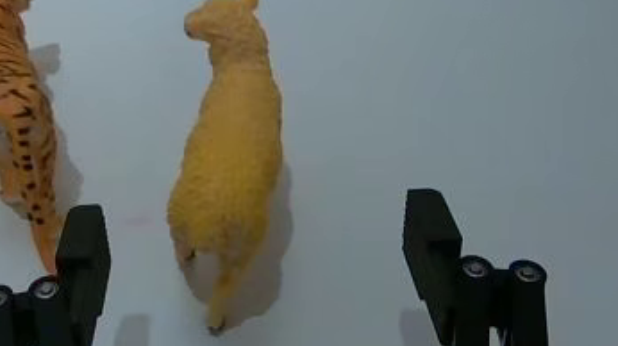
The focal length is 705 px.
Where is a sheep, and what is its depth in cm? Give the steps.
Location: (229, 141)
Edge pixels: (182, 156), (283, 166)
Apparent span = sqrt((283 - 182)^2 + (166 - 156)^2) = 101 px
Real span: about 2.8 cm
Distance = focal length * real span / apparent span = 705 * 2.8 / 101 = 19.5 cm
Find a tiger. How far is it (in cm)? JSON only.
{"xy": [4, 87], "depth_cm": 20.6}
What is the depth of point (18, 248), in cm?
22.5
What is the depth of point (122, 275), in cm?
22.1
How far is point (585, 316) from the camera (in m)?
0.219
